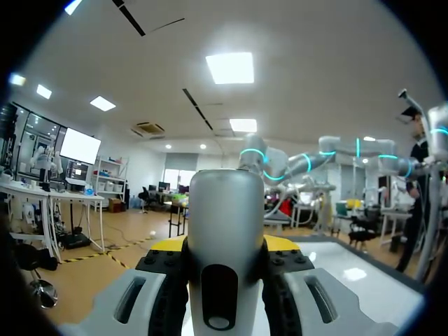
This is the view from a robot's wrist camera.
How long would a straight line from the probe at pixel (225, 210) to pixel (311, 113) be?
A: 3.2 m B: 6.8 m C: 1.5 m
A: 3.2 m
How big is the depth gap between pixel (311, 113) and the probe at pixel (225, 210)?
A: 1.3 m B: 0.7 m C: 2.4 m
C: 2.4 m
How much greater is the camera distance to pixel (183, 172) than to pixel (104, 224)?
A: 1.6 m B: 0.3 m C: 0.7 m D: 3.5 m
D: 3.5 m
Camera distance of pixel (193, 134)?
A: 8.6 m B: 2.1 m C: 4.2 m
C: 4.2 m
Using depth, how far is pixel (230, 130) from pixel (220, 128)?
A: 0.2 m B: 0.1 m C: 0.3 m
C: 0.3 m
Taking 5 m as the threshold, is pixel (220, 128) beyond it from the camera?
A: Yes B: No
B: No
